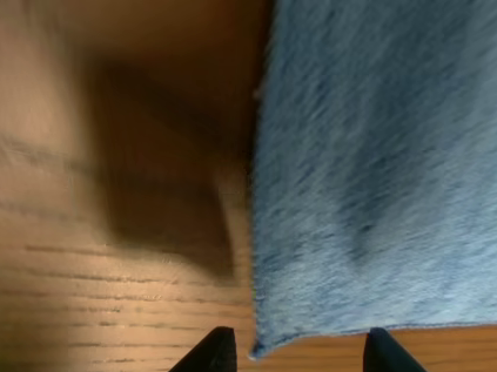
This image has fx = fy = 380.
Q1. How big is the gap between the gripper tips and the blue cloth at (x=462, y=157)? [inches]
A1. 2.8

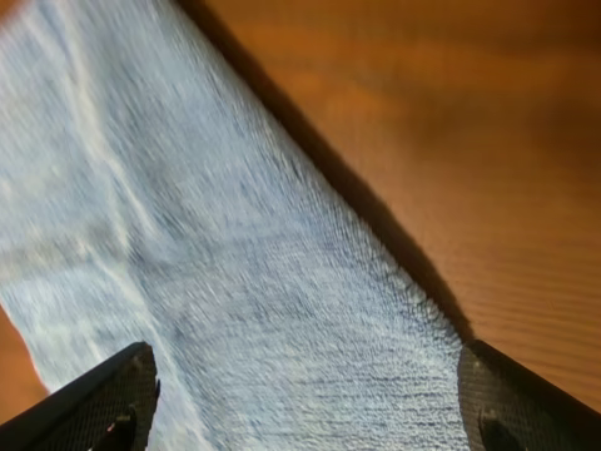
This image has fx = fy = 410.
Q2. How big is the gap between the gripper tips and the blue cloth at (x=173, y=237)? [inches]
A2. 5.1

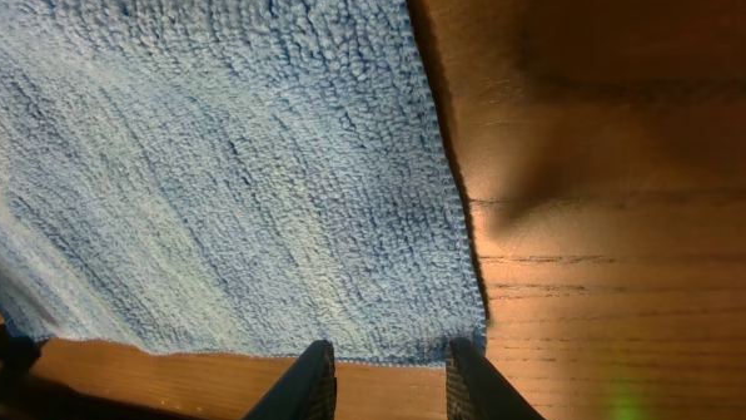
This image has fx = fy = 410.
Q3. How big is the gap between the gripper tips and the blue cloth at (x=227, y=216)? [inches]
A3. 3.1

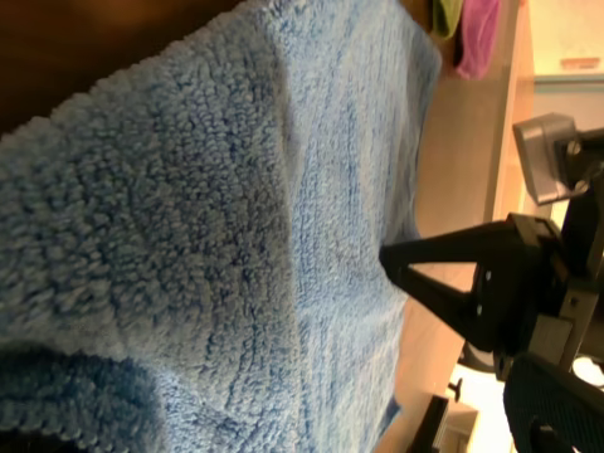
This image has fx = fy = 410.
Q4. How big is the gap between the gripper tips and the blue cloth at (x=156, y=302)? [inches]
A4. 1.5

